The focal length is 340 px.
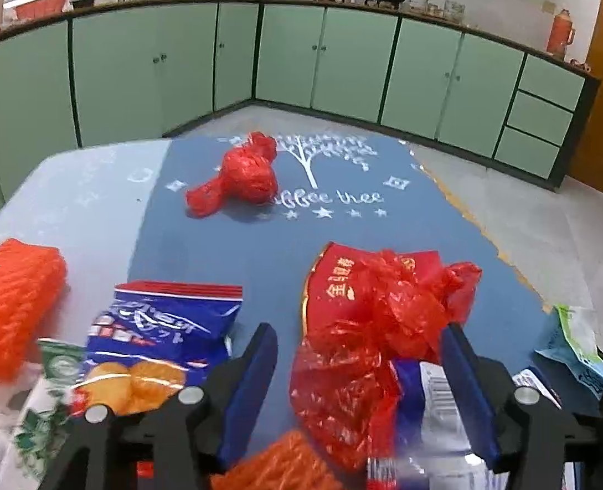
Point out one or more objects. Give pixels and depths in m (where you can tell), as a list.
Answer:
- blue chip bag [158,328]: 0.164 m
- crumpled red plastic bag [357,361]: 0.132 m
- blue table mat [357,228]: 0.303 m
- blue-and-silver snack wrapper [435,466]
- green-white carton [36,433]

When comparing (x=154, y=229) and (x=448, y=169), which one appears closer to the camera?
(x=154, y=229)

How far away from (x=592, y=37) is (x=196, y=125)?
107.43 inches

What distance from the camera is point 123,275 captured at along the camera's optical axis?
238mm

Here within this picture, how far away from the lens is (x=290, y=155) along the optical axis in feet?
1.348

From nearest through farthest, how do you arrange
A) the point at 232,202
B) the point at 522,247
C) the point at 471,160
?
1. the point at 232,202
2. the point at 522,247
3. the point at 471,160

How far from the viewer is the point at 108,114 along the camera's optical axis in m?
1.305

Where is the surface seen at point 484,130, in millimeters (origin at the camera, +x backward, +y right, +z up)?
(-1698, 1040, 682)

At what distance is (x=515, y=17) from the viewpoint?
1.600 m

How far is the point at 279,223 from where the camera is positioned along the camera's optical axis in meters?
0.299

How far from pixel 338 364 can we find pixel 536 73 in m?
2.007

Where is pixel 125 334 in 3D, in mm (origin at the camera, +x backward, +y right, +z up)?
(-149, -89, -43)

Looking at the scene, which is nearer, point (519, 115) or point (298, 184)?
point (298, 184)

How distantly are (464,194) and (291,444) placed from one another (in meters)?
1.623

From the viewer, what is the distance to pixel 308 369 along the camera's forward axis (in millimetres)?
141

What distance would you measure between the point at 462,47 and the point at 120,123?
1.813 metres

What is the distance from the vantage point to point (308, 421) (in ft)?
0.438

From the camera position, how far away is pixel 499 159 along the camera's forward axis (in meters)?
1.738
